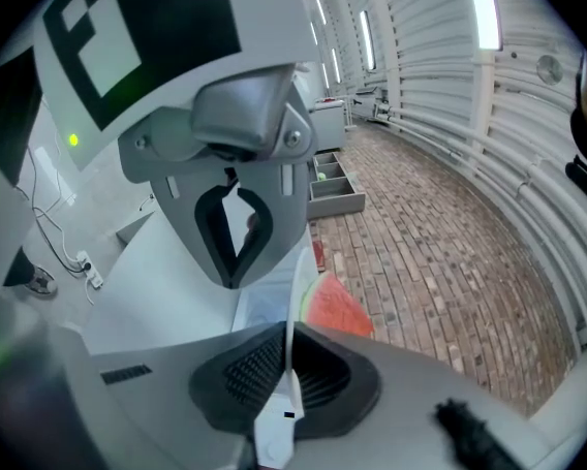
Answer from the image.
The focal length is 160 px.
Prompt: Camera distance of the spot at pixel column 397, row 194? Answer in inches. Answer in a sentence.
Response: The estimated depth of the spot at pixel column 397, row 194 from the camera is 39.3in.

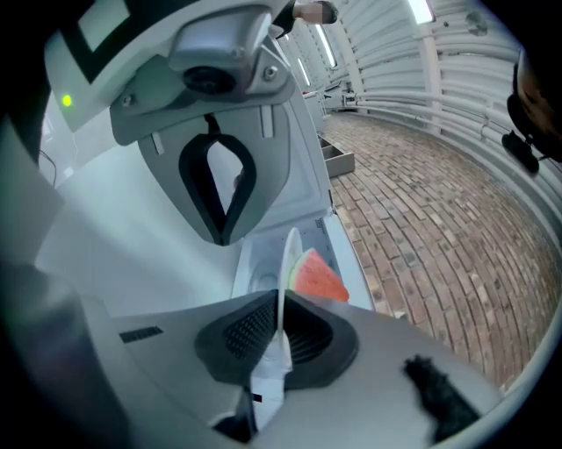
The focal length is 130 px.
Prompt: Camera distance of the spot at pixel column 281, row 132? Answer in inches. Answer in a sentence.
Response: The estimated depth of the spot at pixel column 281, row 132 from the camera is 2.9in.

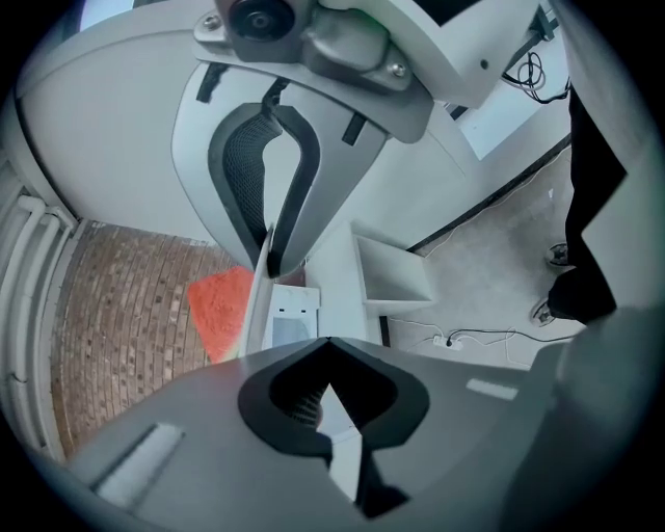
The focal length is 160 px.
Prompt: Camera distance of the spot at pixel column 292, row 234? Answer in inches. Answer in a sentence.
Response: The estimated depth of the spot at pixel column 292, row 234 from the camera is 3.8in.

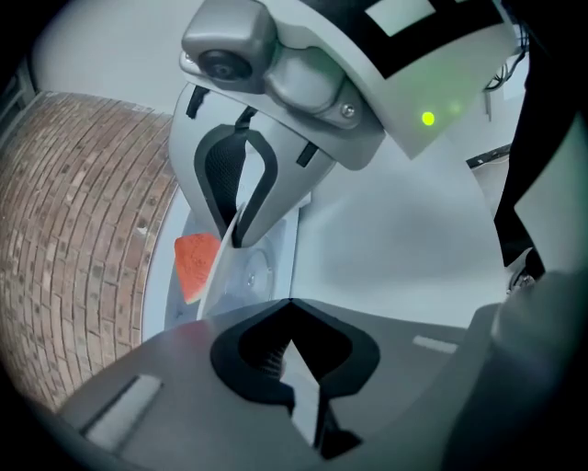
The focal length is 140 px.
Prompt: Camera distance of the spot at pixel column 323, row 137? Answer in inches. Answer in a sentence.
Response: The estimated depth of the spot at pixel column 323, row 137 from the camera is 2.6in.

